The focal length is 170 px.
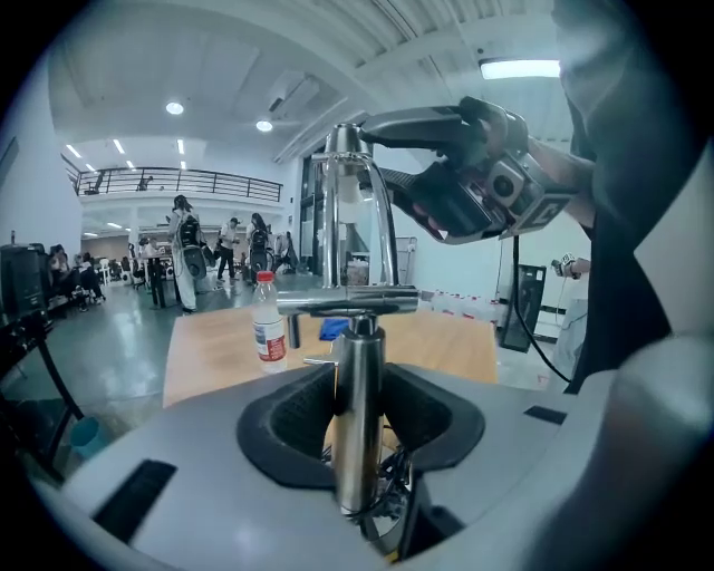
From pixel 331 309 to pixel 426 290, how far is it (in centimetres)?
299.7

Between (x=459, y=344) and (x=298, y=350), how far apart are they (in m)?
0.497

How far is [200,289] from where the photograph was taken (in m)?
2.511

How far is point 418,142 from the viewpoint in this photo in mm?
101

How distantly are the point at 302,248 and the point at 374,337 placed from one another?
5.711m

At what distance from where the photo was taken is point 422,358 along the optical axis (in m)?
0.417

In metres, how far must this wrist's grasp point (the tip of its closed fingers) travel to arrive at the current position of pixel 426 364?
0.363

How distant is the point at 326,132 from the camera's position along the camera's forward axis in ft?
12.335

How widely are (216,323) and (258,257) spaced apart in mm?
2795

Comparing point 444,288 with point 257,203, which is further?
point 257,203

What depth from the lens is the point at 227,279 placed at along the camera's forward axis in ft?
11.159

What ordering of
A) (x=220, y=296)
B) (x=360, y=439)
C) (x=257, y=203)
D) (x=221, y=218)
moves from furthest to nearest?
(x=257, y=203) → (x=221, y=218) → (x=220, y=296) → (x=360, y=439)

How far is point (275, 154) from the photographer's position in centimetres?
466.5

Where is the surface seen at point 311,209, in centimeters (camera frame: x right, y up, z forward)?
(-142.9, 236.1, 496.1)

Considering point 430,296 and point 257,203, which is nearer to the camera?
point 430,296

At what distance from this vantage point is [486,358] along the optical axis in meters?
0.390

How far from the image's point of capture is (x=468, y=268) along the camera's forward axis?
2.374m

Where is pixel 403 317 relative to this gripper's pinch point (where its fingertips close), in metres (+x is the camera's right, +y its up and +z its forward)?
(0.197, -0.096, 0.618)

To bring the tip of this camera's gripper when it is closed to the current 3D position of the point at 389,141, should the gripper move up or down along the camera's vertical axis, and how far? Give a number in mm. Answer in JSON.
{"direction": "up", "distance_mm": 159}

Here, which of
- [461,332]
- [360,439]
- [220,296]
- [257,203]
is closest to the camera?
[360,439]

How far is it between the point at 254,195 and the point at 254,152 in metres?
1.501

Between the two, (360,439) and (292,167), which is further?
(292,167)

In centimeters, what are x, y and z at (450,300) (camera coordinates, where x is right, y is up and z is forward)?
(149.9, -27.1, 251.2)

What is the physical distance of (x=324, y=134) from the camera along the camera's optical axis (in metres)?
3.804

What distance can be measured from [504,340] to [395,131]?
3.079 meters

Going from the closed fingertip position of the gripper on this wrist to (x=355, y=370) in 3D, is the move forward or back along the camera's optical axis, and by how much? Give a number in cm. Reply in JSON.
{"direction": "back", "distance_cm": 2.4}

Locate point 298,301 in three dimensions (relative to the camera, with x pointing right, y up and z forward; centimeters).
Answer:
(-2.9, -0.9, 8.1)
